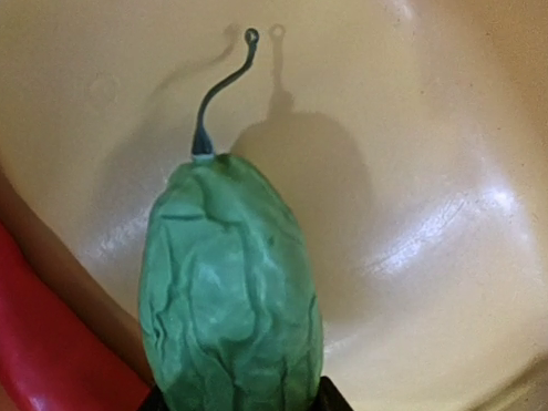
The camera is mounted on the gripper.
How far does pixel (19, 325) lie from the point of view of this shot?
10.0 cm
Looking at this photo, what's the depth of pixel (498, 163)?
9.6 cm
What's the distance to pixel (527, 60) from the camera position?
8.9 cm
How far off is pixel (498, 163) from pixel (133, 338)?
13.2 cm
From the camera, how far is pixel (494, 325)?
11.1 cm
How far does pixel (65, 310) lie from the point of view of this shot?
11.3 cm
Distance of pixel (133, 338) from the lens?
12.5 cm
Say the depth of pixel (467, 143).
9.6 cm
